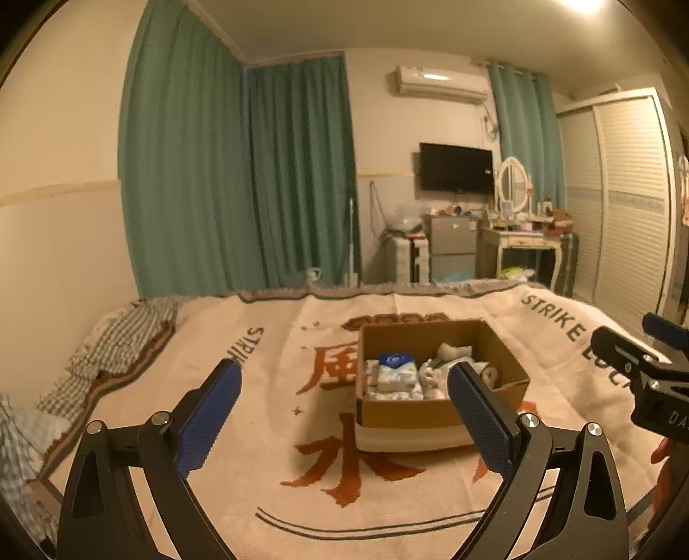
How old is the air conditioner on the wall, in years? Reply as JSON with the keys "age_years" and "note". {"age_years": null, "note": "The photo doesn't show how old the air conditioner is."}
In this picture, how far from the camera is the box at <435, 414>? Around 250 mm
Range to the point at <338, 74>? Around 1828 mm
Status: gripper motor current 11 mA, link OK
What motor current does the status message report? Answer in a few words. 11 mA
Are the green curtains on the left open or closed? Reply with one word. Closed
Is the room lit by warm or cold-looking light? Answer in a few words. Warm, yellowish indoor light
